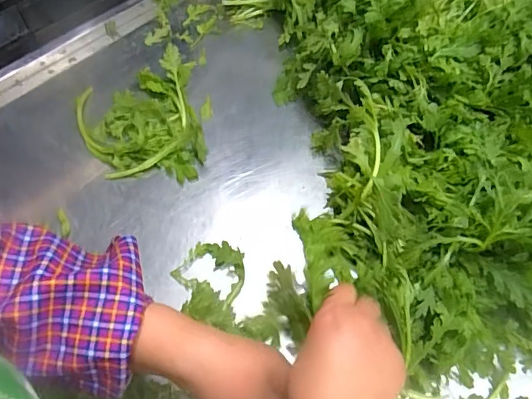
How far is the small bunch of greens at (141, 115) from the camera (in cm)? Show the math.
Endpoints: (168, 42), (169, 175)
Physical size ≈ 16.4 cm
Size in the image = sqrt((169 - 168)^2 + (175 - 42)^2) = 133 px
Focal length ≈ 480 px
Depth = focal length * physical size / size in the image = 480 * 16.4 / 133 = 59.2 cm
